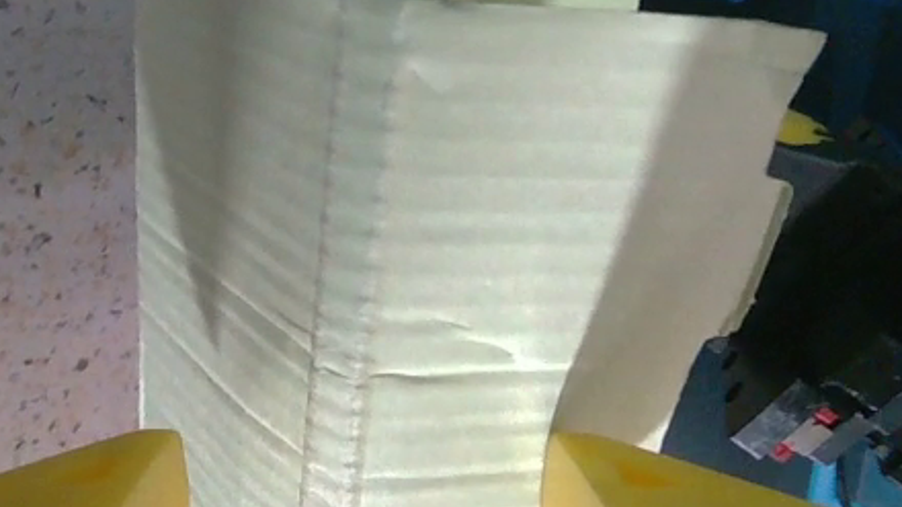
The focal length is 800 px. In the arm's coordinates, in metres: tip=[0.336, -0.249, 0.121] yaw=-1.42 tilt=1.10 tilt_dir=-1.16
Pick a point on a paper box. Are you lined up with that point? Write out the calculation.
Paper box: at (445, 220)
Spot straight below the gripper: (363, 471)
Gap right in the image ≈ -0.001 m
Gap up in the image ≈ 0.032 m
Image right, in the arm's axes = (cos(yaw), sin(yaw)) = (cos(-1.42), sin(-1.42)) = (0.150, -0.989)
Image up, in the arm's axes = (-sin(yaw), cos(yaw)) = (0.989, 0.150)
Move = gap right × image right + gap up × image up = -0.001 × (0.150, -0.989) + 0.032 × (0.989, 0.150) = (0.031, 0.006) m
Target = tip + move = (0.336, -0.249) + (0.031, 0.006) = (0.367, -0.243) m
Distance to move = √(0.031² + 0.006²) = 0.032 m
Lined up (within 0.02 m)? 0.032 ≥ 0.02, so no
